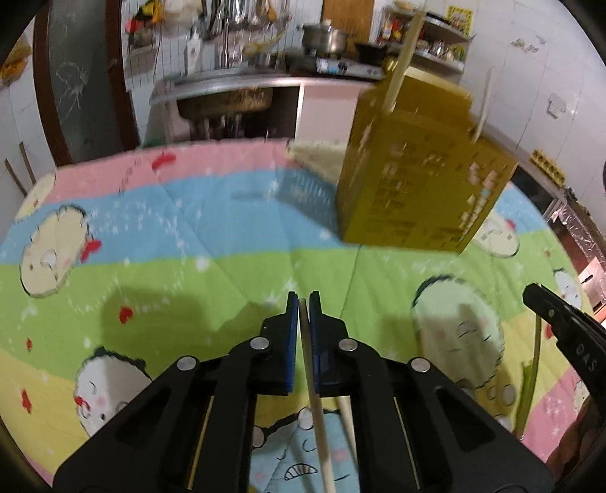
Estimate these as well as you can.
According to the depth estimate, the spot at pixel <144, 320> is 14.3cm from the camera.
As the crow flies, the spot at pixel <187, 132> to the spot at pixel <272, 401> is 151.5cm.
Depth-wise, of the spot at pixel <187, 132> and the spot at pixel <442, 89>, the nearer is the spot at pixel <442, 89>.
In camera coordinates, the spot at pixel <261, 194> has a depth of 24.4cm.
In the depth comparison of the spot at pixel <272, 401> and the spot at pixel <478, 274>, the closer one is the spot at pixel <272, 401>.
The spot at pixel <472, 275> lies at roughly 20.5cm from the camera.
